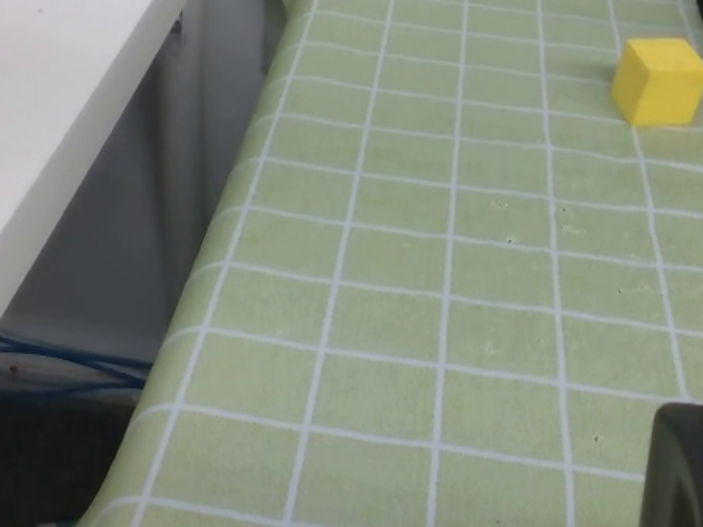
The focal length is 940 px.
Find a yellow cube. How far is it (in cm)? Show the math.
Position in the image: (661, 81)
Endpoints: (660, 38), (660, 125)
Span in the image = 125 - 38 = 87 px
Real span: about 5.1 cm
Distance = focal length * real span / span in the image = 940 * 5.1 / 87 = 55.1 cm
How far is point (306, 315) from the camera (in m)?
0.406
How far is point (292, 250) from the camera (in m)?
0.440
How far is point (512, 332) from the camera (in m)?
0.405
